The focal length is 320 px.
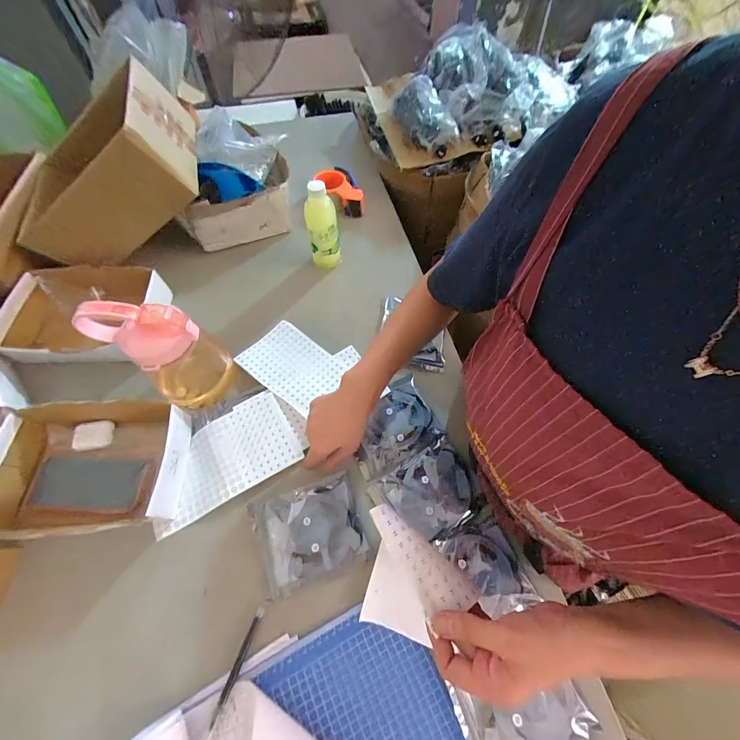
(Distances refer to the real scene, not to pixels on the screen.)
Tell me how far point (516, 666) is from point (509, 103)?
3.203 feet

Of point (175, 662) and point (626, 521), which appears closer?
point (626, 521)

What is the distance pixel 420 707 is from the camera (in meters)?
0.381

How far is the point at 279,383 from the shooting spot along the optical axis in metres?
0.558

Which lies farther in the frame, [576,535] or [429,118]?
[429,118]

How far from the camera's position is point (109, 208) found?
59.0 centimetres

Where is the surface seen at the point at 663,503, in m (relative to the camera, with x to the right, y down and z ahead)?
(0.181, 0.082, 0.199)

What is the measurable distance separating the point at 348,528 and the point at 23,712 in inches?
16.11

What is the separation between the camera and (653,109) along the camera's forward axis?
0.182 meters

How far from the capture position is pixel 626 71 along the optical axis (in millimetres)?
902

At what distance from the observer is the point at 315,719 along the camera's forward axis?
370 mm

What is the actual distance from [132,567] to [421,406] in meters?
0.466

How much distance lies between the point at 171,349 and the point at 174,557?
287mm

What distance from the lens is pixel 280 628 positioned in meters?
0.412

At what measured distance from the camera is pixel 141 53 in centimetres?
90.0

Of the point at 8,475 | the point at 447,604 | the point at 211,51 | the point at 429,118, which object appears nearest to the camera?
the point at 447,604

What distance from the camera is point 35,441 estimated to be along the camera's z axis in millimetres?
485

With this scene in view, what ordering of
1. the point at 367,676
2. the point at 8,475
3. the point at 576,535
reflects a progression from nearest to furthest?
1. the point at 576,535
2. the point at 367,676
3. the point at 8,475

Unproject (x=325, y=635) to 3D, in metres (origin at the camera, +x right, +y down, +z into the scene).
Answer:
(-0.056, 0.336, 0.408)

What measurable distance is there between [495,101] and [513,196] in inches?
8.65

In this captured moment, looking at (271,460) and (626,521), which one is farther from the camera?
(271,460)

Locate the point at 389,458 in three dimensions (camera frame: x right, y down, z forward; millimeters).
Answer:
(30, 138, 506)

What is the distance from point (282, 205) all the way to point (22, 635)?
31.03 inches
